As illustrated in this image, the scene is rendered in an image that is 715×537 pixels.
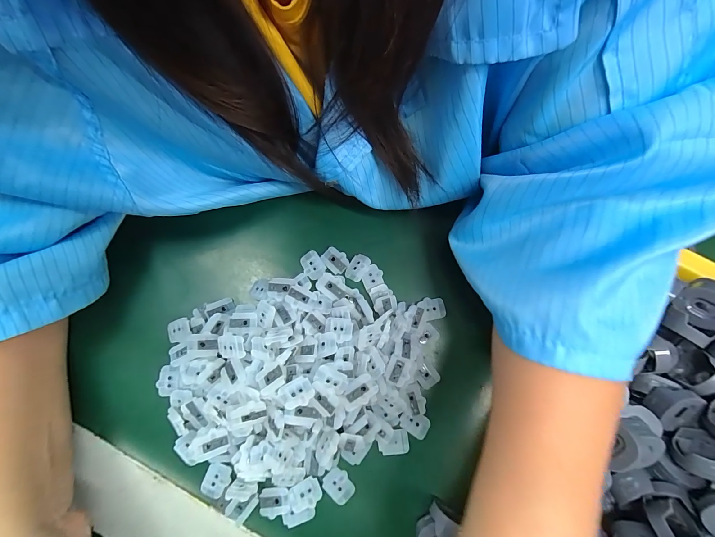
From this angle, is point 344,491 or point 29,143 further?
point 344,491

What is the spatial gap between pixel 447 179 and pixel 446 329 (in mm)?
119

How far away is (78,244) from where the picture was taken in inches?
8.10

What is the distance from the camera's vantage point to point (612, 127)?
138mm

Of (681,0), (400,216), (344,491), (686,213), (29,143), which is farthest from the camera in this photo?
(400,216)

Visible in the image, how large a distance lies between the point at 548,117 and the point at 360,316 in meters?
0.17

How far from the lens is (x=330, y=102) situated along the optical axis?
0.18m

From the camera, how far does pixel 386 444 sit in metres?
0.22

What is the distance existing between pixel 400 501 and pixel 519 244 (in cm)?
20.9

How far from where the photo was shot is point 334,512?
234 mm

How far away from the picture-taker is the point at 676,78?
134mm

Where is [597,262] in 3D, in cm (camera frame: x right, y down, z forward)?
(11.7, -0.3, 15.3)

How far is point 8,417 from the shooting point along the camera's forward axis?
0.580 feet

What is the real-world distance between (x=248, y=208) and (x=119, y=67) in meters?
0.12

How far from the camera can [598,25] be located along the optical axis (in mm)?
124

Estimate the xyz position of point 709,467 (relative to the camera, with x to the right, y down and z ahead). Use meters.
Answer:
(0.192, 0.108, 0.171)

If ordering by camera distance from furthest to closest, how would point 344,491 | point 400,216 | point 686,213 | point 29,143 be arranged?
point 400,216 → point 344,491 → point 29,143 → point 686,213

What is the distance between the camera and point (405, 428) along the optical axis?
22.9 cm

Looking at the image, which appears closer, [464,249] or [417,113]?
[417,113]

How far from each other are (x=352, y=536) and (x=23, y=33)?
326 millimetres

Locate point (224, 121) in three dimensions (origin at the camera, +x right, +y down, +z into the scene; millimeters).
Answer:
(-74, -81, 174)

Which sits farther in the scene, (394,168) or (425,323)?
(425,323)

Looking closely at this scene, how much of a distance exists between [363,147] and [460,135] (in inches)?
2.37
